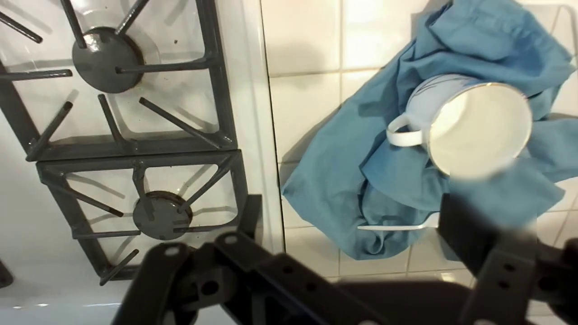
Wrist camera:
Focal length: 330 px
Along the camera's viewing axis, the cup is 311 mm out.
Along the camera's viewing axis, the pale spoon is 465 mm out.
The cup has a width of 114 mm.
